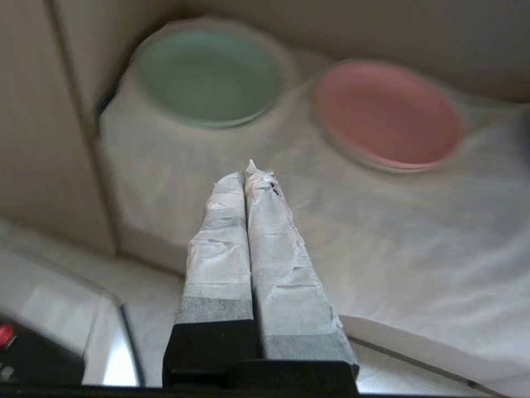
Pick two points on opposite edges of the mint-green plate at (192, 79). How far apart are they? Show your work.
Physical span ~ 19.8 cm
Opposite edges: (139, 79), (280, 79)
Span in pixels = 280 - 139 = 141 px
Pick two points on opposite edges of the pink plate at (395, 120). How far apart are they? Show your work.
Physical span ~ 18.7 cm
Opposite edges: (318, 82), (455, 149)
Span in pixels = sqrt((455 - 318)**2 + (149 - 82)**2) = 153 px
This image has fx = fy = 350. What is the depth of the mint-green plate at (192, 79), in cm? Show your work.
Depth = focal length * physical span / span in pixels = 350 * 19.8 / 141 = 49.1 cm
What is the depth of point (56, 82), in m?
0.397
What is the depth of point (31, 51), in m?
0.371
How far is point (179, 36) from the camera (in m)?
0.533
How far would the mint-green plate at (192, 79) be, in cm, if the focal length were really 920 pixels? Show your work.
Depth = focal length * physical span / span in pixels = 920 * 19.8 / 141 = 129.2 cm
